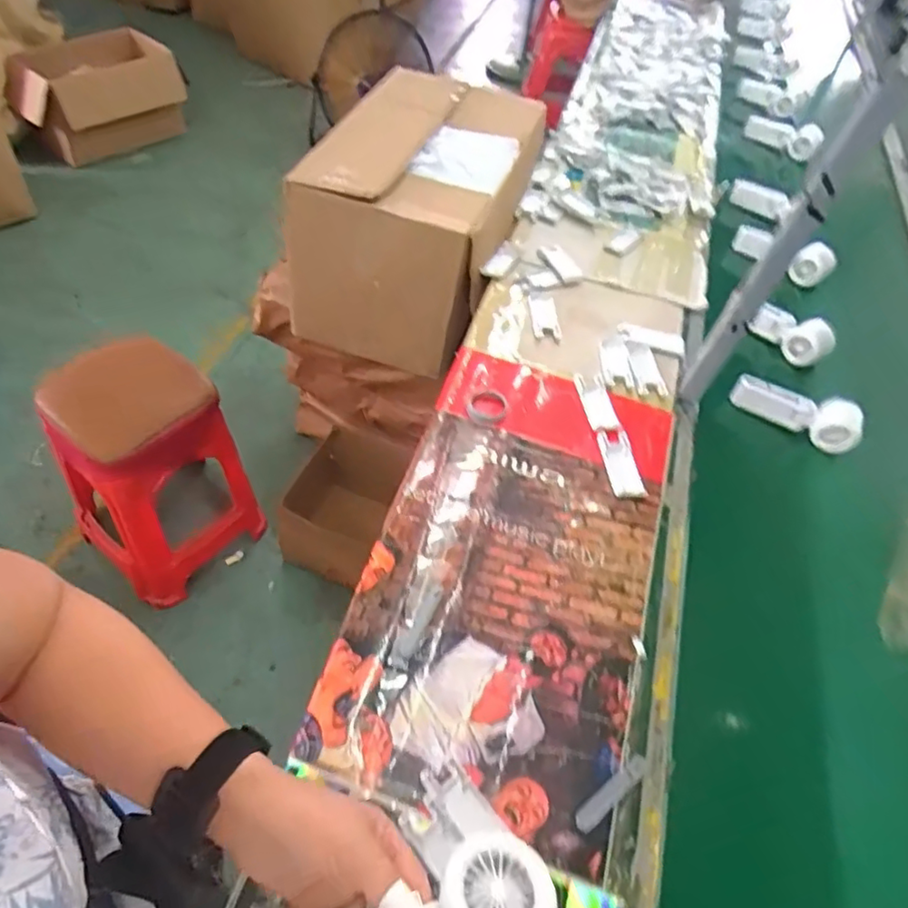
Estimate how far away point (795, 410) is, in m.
0.877
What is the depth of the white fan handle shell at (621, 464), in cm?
81.6
